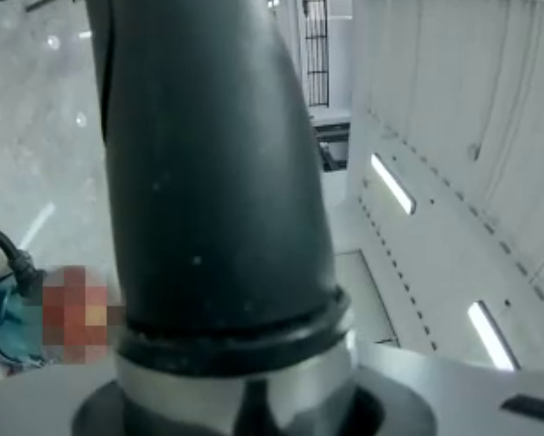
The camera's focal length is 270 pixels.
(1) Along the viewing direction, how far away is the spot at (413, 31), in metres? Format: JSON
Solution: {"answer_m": 2.58}
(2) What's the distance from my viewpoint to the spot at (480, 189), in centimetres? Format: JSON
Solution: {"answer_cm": 221}
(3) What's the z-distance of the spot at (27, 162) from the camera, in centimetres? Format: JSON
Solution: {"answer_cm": 84}
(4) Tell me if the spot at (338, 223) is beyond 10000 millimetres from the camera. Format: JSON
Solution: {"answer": false}
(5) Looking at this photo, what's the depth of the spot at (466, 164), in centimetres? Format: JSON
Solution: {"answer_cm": 235}
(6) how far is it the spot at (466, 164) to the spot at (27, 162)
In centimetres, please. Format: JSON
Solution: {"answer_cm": 332}
